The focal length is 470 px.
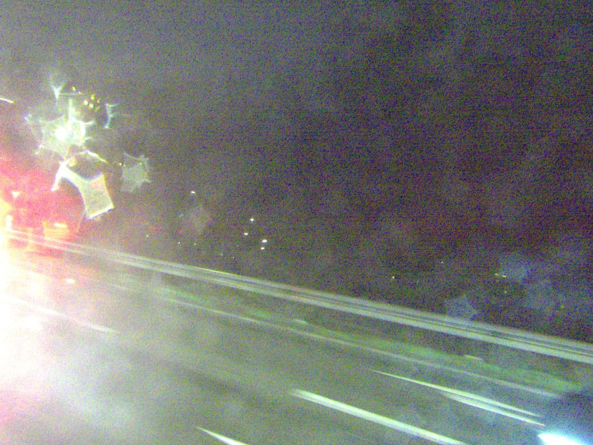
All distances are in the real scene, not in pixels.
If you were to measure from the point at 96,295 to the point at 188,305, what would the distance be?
77.7 inches

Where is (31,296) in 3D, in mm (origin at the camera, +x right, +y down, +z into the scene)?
(-4771, 1282, 8123)

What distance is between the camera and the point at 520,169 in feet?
60.3

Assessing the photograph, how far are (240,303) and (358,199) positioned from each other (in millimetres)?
6540

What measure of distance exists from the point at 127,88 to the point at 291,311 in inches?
278

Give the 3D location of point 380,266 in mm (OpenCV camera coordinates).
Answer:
(2703, 1358, 15305)

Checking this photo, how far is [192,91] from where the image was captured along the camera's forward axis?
123 inches

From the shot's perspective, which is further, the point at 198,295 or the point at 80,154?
the point at 80,154

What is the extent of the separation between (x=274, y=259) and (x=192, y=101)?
11.7 m

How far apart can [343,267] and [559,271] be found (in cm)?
560

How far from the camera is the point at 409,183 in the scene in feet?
49.0

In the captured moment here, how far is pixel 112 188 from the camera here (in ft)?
83.2

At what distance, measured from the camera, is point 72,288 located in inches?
391

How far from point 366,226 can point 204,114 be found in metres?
11.5

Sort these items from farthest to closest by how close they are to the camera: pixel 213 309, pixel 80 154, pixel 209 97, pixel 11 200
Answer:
pixel 11 200
pixel 80 154
pixel 213 309
pixel 209 97

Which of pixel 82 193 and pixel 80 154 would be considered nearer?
pixel 80 154

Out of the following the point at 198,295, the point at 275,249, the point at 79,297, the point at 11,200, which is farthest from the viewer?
the point at 11,200

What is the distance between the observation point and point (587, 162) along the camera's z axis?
14.0 metres

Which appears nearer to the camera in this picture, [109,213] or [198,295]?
[198,295]

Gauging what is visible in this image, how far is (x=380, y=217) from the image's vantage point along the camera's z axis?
47.1 feet

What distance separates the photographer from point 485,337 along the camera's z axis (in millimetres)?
7953

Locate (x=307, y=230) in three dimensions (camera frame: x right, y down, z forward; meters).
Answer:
(0.32, 0.25, 14.54)

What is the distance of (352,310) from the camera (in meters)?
9.12
